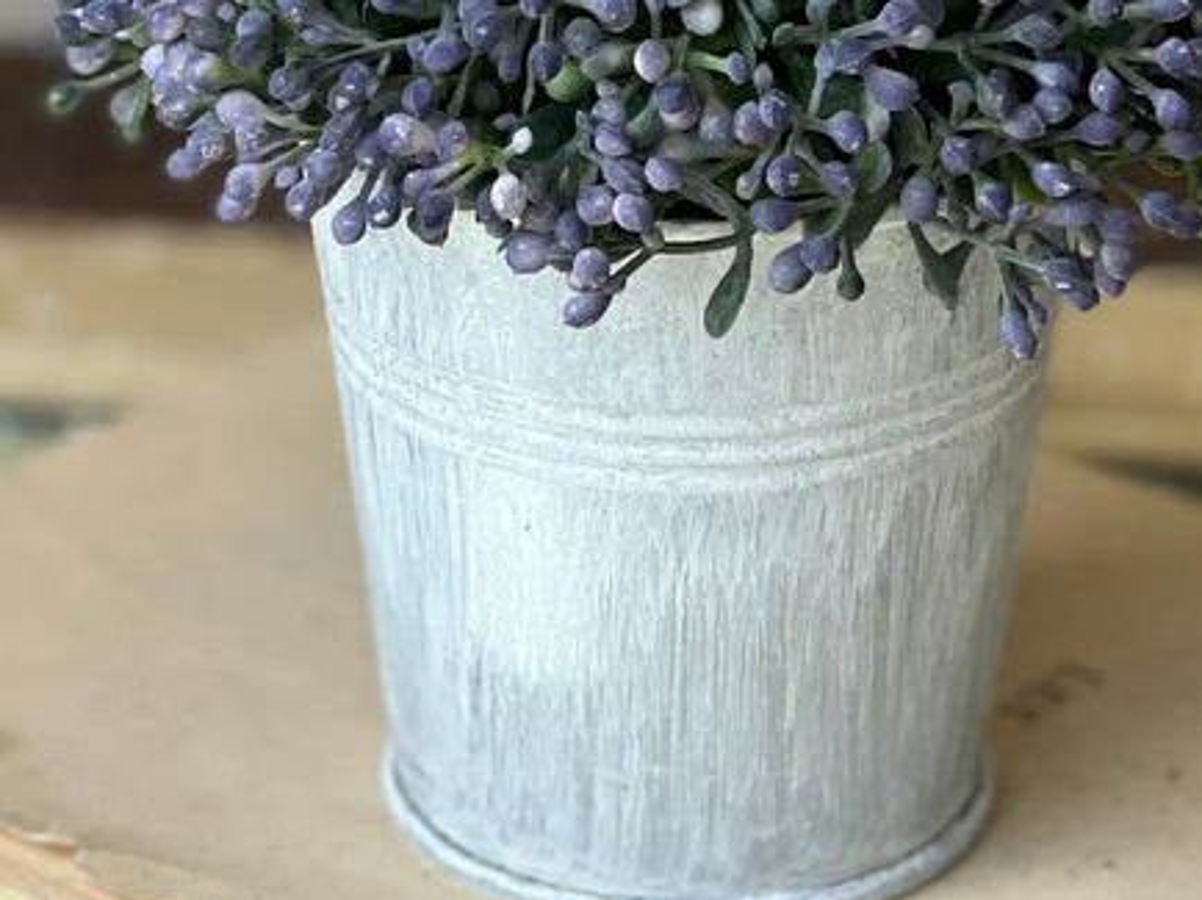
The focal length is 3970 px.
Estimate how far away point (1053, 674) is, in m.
0.521
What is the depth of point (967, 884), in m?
0.468
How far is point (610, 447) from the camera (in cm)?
43.4
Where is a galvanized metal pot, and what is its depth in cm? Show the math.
Position in the image: (682, 577)
Edges: (317, 245), (976, 832)
Apparent span = sqrt((976 - 317)^2 + (832 - 245)^2) = 883 px
Physical span ≈ 9.9 cm
Depth = focal length * physical span / apparent span = 3970 * 9.9 / 883 = 44.5 cm
